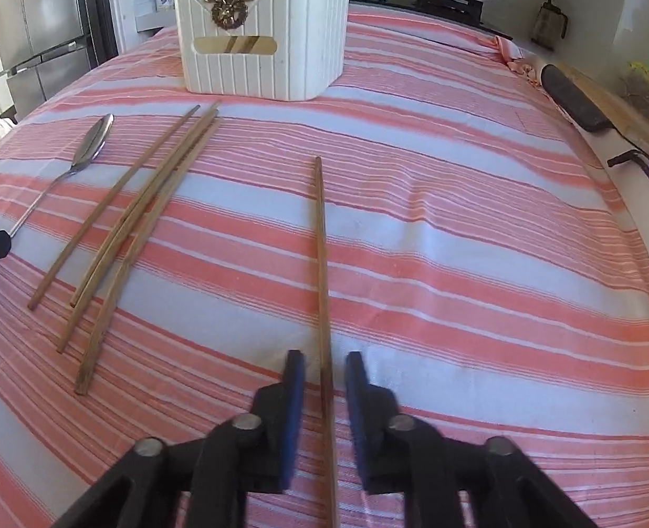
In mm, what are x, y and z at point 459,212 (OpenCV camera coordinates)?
(87, -33, 193)

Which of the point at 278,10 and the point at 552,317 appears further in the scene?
the point at 278,10

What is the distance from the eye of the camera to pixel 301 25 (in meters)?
0.218

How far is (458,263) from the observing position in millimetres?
167

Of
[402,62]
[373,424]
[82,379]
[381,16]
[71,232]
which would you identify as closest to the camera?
[373,424]

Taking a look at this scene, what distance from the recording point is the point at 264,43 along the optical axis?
237mm

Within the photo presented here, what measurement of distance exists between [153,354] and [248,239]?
78 mm

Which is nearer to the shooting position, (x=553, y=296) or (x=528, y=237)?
(x=553, y=296)

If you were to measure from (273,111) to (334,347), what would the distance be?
217mm

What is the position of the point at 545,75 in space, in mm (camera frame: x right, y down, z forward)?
(387, -334, 394)

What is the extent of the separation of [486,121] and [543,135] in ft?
0.244

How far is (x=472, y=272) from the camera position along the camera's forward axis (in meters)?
0.164

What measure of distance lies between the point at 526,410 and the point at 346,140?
0.707ft

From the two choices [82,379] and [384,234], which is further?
[384,234]

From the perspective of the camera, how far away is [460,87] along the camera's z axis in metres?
0.344

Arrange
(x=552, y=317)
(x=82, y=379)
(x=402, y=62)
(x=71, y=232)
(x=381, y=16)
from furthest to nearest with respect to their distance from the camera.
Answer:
(x=381, y=16), (x=402, y=62), (x=71, y=232), (x=552, y=317), (x=82, y=379)

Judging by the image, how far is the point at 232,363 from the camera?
127 millimetres

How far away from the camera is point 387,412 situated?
0.268 ft

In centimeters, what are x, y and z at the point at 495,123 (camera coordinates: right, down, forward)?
(17.9, -14.8, 28.2)

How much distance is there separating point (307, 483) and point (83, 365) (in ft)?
0.369

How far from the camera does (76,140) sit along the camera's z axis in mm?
245

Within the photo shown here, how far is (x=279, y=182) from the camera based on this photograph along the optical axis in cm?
20.0

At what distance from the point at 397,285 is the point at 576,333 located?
0.114 metres
